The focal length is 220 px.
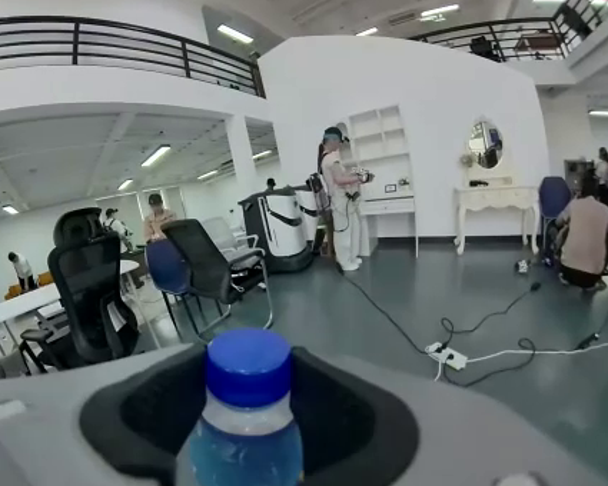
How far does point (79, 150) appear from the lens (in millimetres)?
2199

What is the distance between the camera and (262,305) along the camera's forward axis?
2060mm

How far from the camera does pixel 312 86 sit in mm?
3122

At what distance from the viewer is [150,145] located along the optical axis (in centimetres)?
331.2

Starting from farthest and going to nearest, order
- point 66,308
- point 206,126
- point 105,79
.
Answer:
point 206,126, point 105,79, point 66,308

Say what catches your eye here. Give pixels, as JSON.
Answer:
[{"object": "upright blue-capped bottle", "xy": [249, 459]}]

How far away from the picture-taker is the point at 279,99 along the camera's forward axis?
3.462 metres

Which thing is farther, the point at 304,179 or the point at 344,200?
the point at 304,179

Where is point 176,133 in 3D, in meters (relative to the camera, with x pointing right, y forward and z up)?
(-2.346, 3.380, 2.149)

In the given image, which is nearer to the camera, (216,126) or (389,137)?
(389,137)

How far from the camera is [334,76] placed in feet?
9.585

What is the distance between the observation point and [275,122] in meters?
3.638

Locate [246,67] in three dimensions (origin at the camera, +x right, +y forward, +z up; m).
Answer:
(-0.968, 3.552, 3.575)

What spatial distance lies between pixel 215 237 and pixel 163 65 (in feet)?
8.420

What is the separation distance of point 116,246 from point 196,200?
610.5 centimetres

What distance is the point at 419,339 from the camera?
133.2 centimetres

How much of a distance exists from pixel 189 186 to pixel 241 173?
13.693ft

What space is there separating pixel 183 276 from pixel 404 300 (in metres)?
1.961
